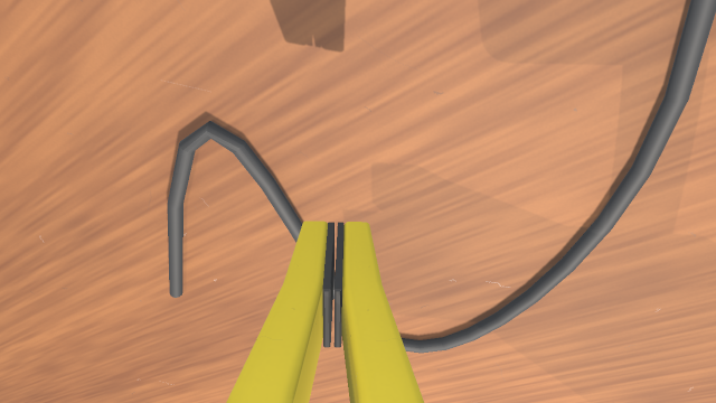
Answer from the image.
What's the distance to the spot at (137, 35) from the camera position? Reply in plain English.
It's about 14.7 centimeters away.
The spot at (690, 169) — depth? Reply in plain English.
Somewhere near 14.7 centimeters.
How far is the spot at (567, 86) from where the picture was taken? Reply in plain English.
Roughly 13.6 centimeters.
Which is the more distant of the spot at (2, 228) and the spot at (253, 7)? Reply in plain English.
Looks like the spot at (2, 228).
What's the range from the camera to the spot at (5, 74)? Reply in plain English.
That's 16.3 centimeters.
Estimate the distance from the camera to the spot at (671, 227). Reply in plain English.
It's 16.2 centimeters away.
